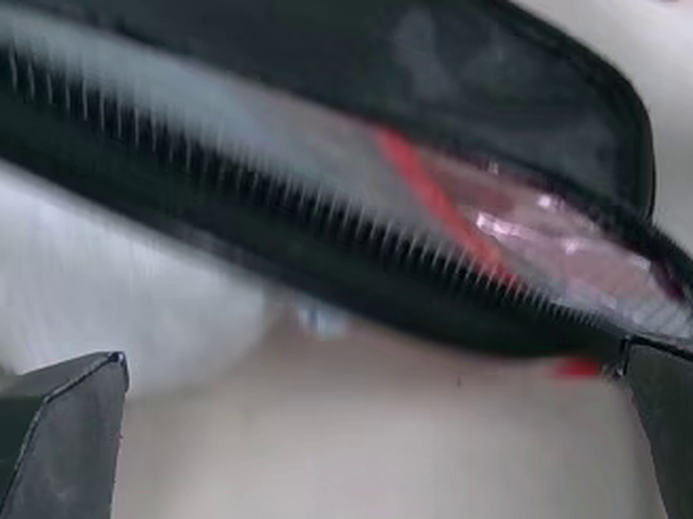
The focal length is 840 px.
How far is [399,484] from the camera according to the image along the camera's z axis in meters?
0.20

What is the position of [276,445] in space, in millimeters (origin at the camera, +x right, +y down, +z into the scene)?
(-16, 43, 190)

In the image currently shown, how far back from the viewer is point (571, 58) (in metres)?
0.33

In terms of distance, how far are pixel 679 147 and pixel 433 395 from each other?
18.0 cm

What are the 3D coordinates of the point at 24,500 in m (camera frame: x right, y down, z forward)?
(-0.027, 0.020, 0.067)

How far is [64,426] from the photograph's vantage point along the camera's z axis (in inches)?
3.14

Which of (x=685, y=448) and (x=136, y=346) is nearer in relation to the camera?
(x=685, y=448)

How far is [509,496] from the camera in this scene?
20.8 centimetres

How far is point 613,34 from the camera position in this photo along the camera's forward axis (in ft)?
1.22

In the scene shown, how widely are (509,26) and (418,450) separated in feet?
0.63

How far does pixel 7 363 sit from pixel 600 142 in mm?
228

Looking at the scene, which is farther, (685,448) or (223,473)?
(223,473)

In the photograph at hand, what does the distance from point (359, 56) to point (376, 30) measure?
0.02 m

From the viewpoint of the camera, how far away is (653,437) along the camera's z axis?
0.10 metres

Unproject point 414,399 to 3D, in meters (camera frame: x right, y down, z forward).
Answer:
(0.017, 0.036, 0.213)

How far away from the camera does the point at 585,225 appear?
0.25 m

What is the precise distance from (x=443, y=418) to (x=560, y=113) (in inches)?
5.71

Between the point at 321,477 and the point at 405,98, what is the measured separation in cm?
14.2

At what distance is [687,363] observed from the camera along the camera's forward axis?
0.10 metres

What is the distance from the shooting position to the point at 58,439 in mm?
77

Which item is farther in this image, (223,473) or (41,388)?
(223,473)
